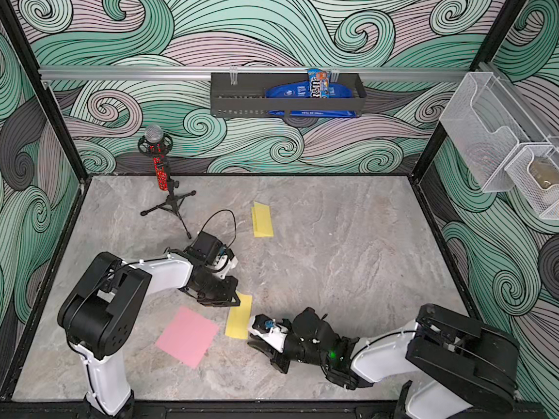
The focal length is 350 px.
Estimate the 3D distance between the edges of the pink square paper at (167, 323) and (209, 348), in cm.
12.4
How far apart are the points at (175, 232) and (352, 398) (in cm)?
64.2
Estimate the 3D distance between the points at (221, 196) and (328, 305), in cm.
48.2
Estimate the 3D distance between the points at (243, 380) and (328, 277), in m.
0.356
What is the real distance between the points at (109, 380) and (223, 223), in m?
0.606
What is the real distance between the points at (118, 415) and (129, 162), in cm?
83.8
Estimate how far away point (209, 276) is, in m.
0.821
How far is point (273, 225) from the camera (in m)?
1.095
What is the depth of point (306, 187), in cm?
120.6
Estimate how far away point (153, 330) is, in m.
0.883
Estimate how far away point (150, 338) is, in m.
0.876
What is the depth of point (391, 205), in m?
1.154
